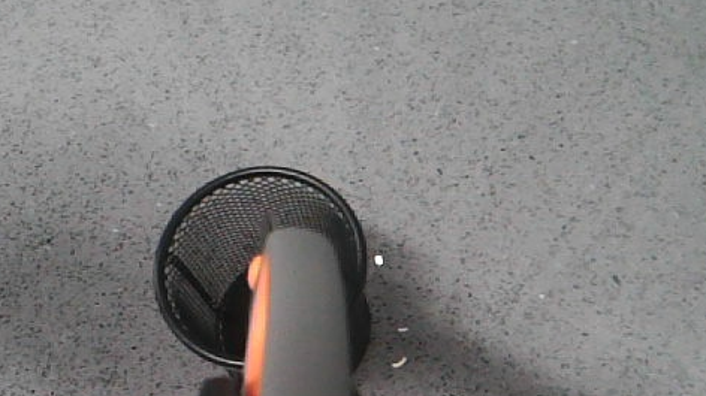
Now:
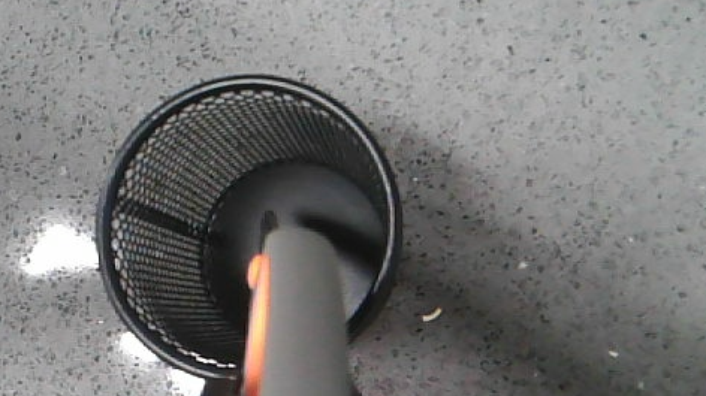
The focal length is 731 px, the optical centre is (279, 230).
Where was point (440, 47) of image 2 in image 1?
[389, 171]
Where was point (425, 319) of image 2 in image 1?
[395, 366]
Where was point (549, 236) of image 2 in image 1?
[481, 298]
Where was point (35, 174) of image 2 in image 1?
[85, 278]
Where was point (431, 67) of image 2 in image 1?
[384, 185]
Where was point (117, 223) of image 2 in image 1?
[167, 269]
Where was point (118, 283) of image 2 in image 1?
[170, 307]
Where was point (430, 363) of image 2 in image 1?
out of view
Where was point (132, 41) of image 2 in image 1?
[162, 179]
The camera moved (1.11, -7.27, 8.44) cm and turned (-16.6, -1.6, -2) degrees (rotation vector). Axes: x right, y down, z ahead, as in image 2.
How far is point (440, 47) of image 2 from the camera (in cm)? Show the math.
In image 1: (389, 171)
Lens distortion: small
Corrected for the turn = (389, 171) rotated by (16.6, 1.6, 2) degrees = (424, -50)
Parallax in y = -50 - 47 = -97 px
Pixels from centre = -50 - 230 = -280 px
Depth = (focal length · move down - pixels from centre · move ahead) / parallax = (731 · (-7.27) - (-280) · 8.44) / (-97) = (-5314.37 - (-2363.2)) / (-97) = -2951.17 / (-97) = 30.4 cm
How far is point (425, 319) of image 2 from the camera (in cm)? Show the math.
In image 1: (395, 366)
Lens distortion: small
Corrected for the turn = (395, 366) rotated by (16.6, 1.6, 2) degrees = (414, 157)
Parallax in y = 157 - 319 = -162 px
Pixels from centre = 157 - 230 = -73 px
Depth = (focal length · move down - pixels from centre · move ahead) / parallax = (731 · (-7.27) - (-73) · 8.44) / (-162) = (-5314.37 - (-616.12)) / (-162) = -4698.25 / (-162) = 29.0 cm
